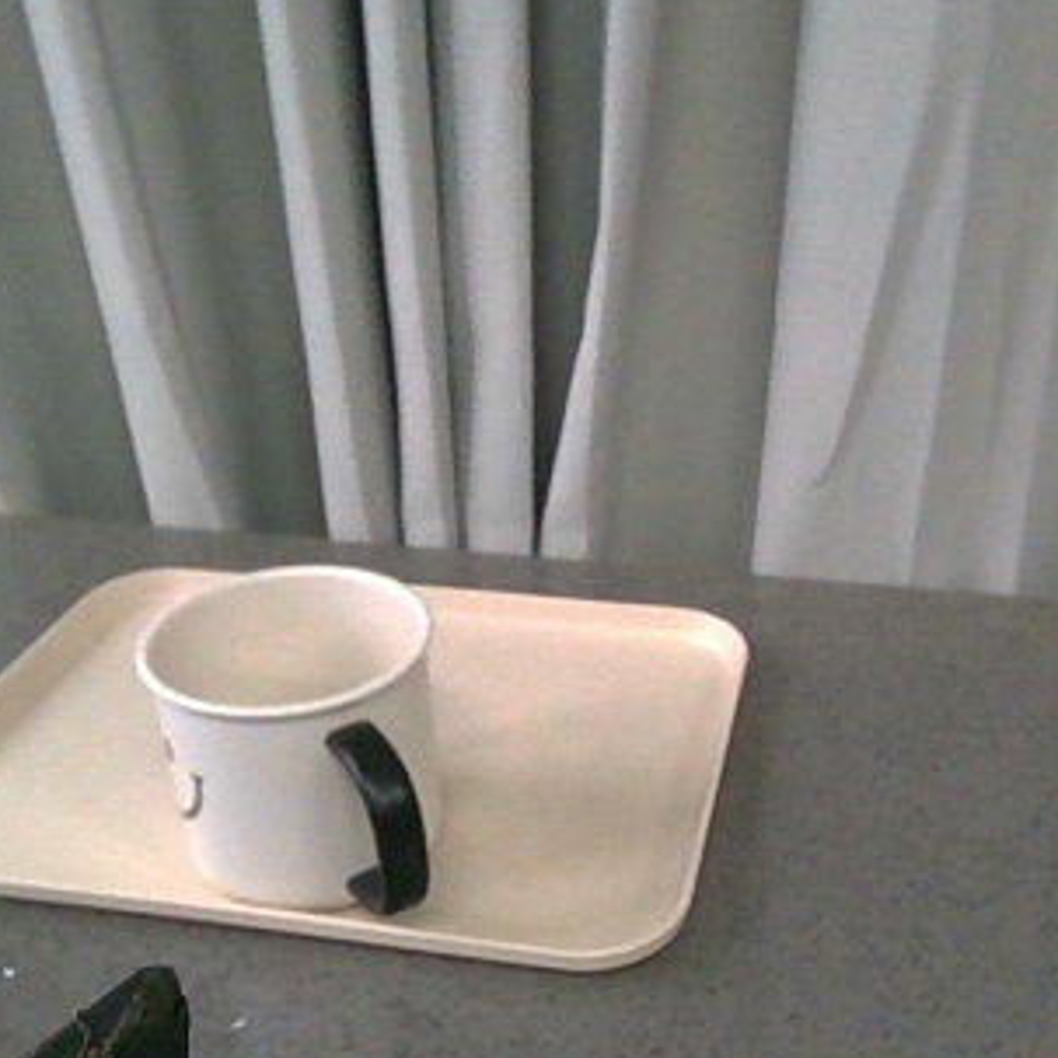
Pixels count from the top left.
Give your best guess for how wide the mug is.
About 0.084m.
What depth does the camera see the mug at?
About 0.427m.
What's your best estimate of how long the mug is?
About 0.118m.
